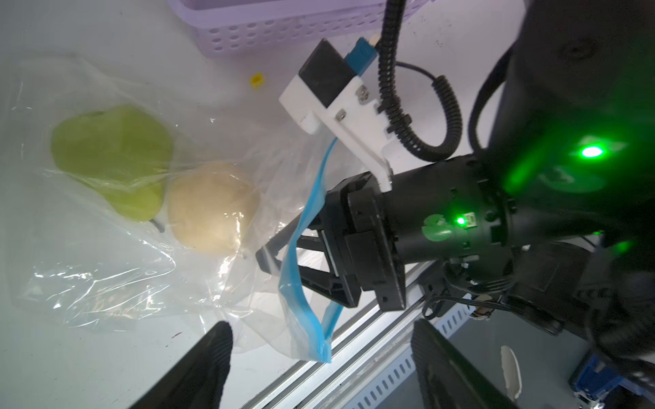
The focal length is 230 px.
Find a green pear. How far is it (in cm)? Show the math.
Location: (110, 155)
Edges: (92, 188), (148, 114)
Apparent span = √((148 − 92)² + (188 − 114)²) = 93 px
Real span ≈ 6.6 cm
Distance = focal length × real span ÷ apparent span = 230 × 6.6 ÷ 93 = 16.3 cm
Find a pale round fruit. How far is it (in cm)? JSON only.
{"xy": [212, 205], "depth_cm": 19.7}
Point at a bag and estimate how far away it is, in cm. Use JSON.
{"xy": [89, 283], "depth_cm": 21.3}
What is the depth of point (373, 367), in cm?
32.7
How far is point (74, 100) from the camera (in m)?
0.197
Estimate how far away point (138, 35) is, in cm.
20.6
